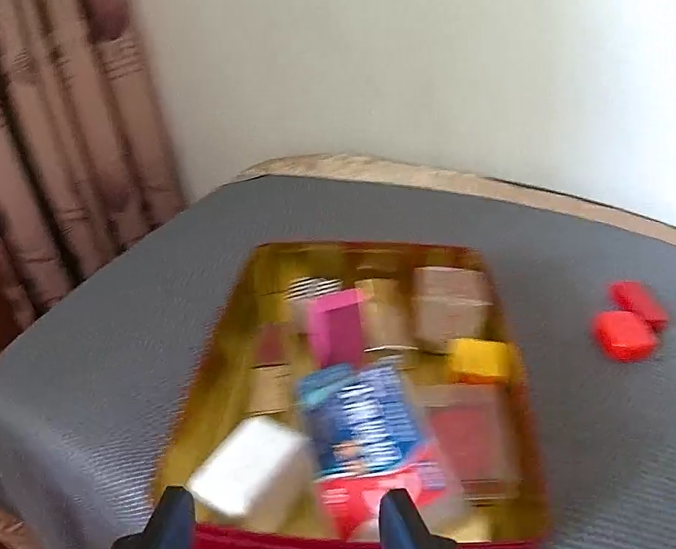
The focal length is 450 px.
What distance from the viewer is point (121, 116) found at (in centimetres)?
77.0

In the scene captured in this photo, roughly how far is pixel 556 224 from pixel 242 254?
1.233 ft

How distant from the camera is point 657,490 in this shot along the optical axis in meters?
0.205

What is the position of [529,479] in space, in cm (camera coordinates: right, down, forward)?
(9.7, 9.4, 18.4)

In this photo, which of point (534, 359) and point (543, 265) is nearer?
point (534, 359)

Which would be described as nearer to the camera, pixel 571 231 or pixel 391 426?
pixel 391 426

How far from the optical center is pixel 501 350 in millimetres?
266

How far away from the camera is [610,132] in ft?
1.777

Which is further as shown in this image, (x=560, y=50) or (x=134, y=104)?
(x=134, y=104)

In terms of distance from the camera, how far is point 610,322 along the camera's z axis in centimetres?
31.6

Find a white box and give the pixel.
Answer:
(247, 482)

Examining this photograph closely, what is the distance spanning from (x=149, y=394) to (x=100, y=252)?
615 millimetres

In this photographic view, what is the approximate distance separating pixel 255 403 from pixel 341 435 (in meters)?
0.071

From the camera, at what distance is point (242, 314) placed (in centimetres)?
31.3

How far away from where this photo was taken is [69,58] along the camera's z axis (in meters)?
0.628

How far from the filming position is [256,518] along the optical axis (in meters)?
0.169

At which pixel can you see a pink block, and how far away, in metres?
[337,326], 0.269 metres

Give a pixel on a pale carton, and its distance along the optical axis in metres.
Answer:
(449, 304), 0.296 metres

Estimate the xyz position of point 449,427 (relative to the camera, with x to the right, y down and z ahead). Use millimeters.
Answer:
(65, 84, 235)

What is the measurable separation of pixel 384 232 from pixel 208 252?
7.65 inches

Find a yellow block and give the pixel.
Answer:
(482,359)
